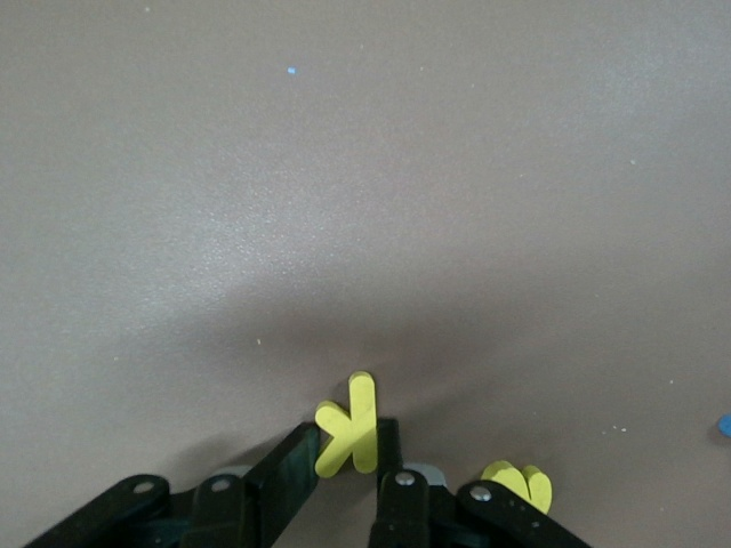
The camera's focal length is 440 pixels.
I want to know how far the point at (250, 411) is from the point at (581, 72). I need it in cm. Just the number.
17.5
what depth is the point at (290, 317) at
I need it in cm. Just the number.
15.3
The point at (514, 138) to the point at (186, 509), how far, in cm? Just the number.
15.7
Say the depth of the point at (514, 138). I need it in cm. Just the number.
16.4
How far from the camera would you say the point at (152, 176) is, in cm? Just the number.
14.9
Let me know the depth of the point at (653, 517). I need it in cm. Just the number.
16.8
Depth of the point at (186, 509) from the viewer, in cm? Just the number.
10.6
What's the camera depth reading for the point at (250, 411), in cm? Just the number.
15.1
